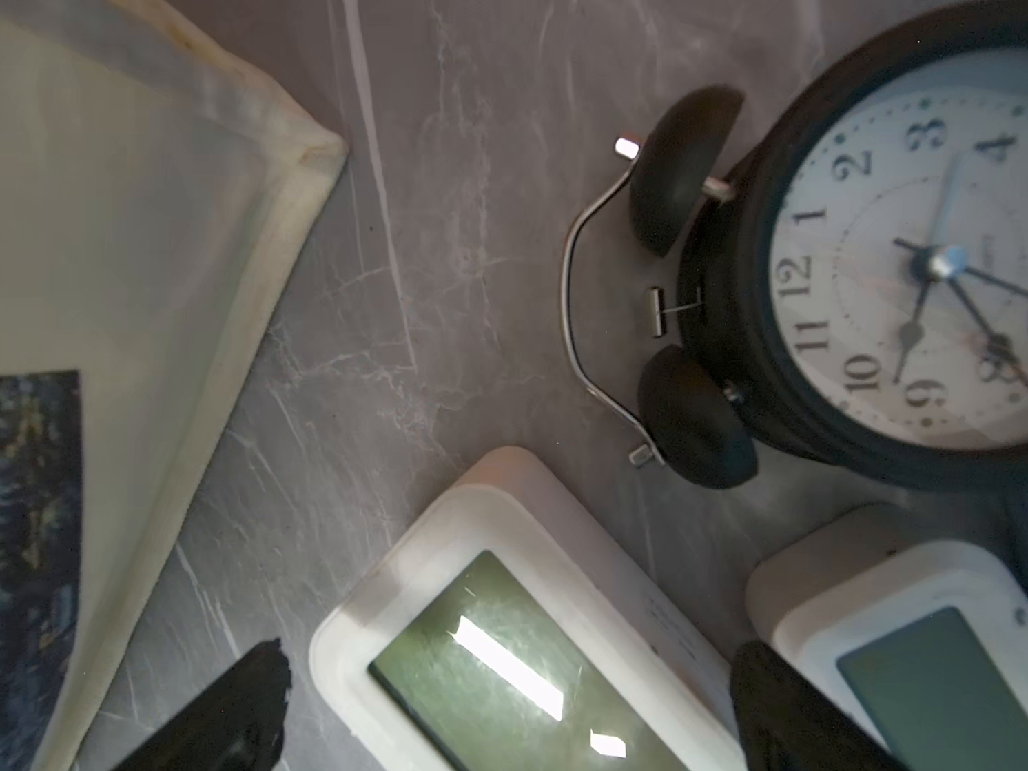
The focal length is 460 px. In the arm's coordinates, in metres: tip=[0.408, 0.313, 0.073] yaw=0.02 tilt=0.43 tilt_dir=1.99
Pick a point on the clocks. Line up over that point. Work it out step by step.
Clocks: pixel (506, 645)
Going straight down, the gripper lands at: (521, 641)
Offset right in the picture ≈ -0.003 m
Offset up in the picture ≈ -0.002 m
Picture right, in the arm's axes = (cos(yaw), sin(yaw)) = (cos(0.02), sin(0.02)) = (1.000, 0.020)
Picture up, in the arm's axes = (-sin(yaw), cos(yaw)) = (-0.020, 1.000)
Move = offset right × picture right + offset up × picture up = -0.003 × (1.000, 0.020) + (-0.002) × (-0.020, 1.000) = (-0.003, -0.002) m
Target = tip + move = (0.408, 0.313) + (-0.003, -0.002) = (0.405, 0.311) m
Distance to move = √((-0.003)² + (-0.002)²) = 0.004 m
Lined up to begin with (within 0.02 m)? 0.004 < 0.02, so yes
